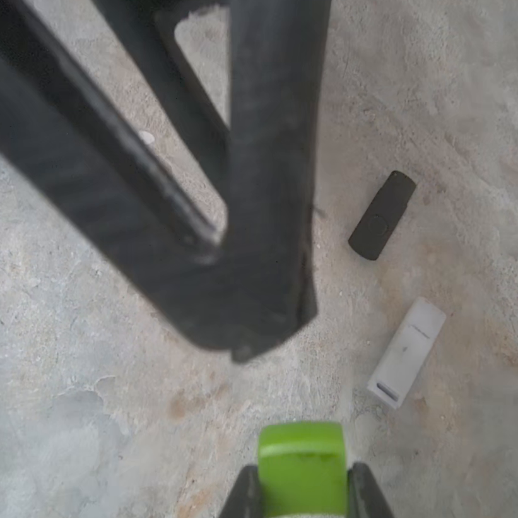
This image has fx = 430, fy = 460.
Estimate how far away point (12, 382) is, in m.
0.197
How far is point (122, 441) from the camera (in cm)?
19.7
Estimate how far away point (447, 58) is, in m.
0.299
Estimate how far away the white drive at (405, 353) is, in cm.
22.3
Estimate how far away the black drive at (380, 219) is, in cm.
25.9
